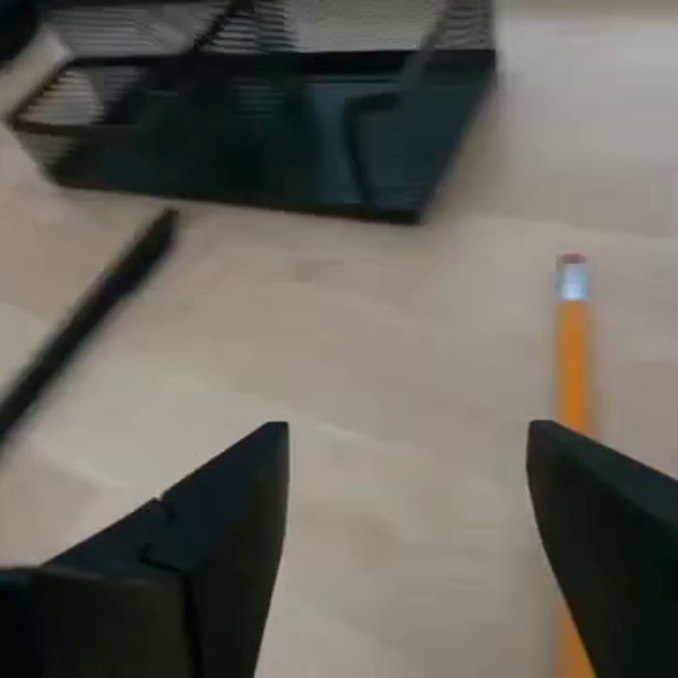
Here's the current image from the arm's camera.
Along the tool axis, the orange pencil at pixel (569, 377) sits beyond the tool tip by 6 centimeters.
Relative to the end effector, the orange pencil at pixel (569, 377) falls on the right.
